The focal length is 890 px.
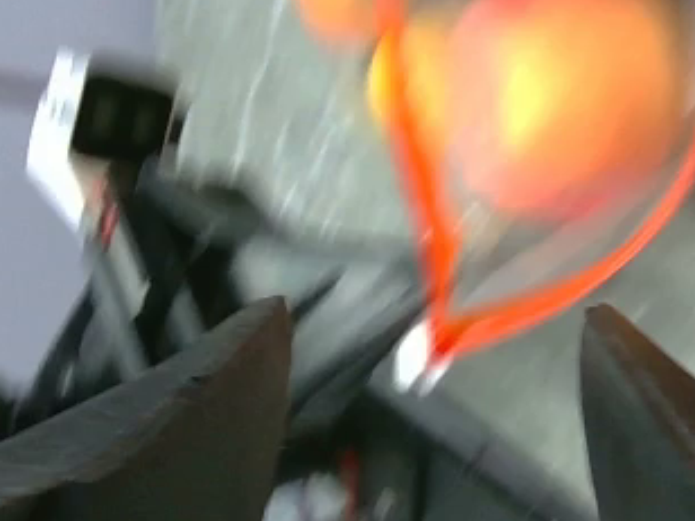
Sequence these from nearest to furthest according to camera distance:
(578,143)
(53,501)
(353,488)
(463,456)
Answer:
1. (53,501)
2. (578,143)
3. (463,456)
4. (353,488)

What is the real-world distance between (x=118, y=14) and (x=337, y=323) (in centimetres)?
49.1

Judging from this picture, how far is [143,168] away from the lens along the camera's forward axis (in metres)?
0.361

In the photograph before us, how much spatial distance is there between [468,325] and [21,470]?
19.6 centimetres

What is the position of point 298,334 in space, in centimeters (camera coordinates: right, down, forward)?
(-1.5, 2.4, 29.4)

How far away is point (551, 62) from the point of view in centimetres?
24.0

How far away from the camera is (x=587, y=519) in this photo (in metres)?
0.393

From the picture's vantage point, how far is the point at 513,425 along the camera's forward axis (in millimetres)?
423

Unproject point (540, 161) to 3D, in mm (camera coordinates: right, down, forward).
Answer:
(56, -29, 251)

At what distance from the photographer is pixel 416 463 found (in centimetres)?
49.0

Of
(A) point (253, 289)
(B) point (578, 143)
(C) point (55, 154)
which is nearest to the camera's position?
(B) point (578, 143)

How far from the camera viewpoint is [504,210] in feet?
0.884

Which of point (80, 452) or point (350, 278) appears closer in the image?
point (80, 452)

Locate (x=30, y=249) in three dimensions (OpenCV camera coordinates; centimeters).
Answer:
(-24.5, -1.0, 72.7)

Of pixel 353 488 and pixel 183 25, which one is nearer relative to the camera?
pixel 353 488

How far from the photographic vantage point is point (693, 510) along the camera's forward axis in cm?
7.4

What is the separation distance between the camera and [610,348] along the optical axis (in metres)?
0.118

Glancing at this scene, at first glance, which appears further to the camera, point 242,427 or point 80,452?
point 242,427

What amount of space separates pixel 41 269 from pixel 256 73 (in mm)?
278

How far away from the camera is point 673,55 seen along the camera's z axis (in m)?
0.238

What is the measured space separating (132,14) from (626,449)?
66.2cm

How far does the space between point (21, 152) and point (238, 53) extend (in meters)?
0.214

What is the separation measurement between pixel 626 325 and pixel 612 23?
13.8cm
